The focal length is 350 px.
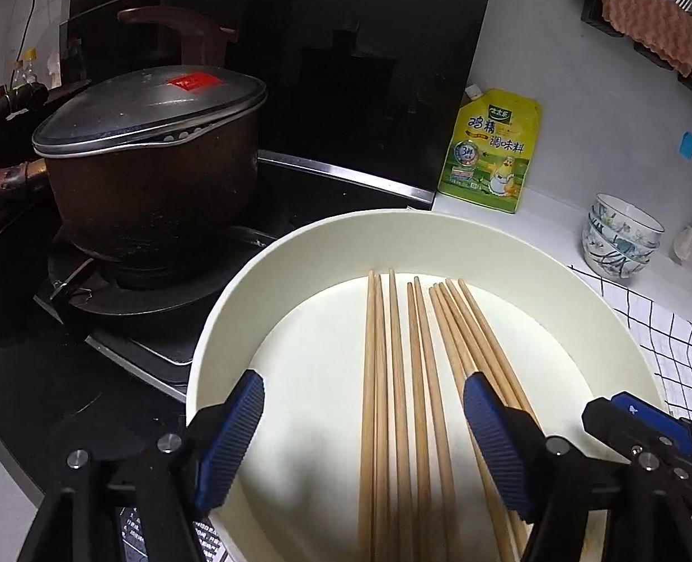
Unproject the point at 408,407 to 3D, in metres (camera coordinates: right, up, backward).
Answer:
(0.038, -0.079, -0.201)

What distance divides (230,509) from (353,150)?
44.5cm

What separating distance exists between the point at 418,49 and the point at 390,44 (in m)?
0.035

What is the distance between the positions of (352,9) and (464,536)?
518 mm

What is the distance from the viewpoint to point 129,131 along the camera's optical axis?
5.81 inches

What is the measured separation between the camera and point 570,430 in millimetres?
191

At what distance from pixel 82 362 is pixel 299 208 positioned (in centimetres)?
29.4

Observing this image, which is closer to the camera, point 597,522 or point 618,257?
point 597,522

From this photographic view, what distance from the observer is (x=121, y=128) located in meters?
0.147

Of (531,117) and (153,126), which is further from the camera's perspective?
(531,117)

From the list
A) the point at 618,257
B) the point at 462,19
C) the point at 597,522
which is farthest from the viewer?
the point at 618,257

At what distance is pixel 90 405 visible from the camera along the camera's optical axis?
0.182 meters

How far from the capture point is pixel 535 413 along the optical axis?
20.1 cm

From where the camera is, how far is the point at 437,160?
1.394 ft

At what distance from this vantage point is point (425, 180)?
0.448 meters

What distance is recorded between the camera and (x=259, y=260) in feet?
0.636

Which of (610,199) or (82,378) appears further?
(610,199)

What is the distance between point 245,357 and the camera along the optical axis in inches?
7.84

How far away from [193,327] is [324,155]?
32.9 cm

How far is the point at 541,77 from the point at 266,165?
431 millimetres

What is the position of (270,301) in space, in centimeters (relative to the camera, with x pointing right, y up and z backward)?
(-4.9, -1.3, -21.9)

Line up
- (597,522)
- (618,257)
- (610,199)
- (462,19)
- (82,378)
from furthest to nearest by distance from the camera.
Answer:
(610,199) → (618,257) → (462,19) → (82,378) → (597,522)

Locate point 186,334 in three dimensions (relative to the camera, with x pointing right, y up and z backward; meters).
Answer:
(-0.121, -0.040, -0.238)
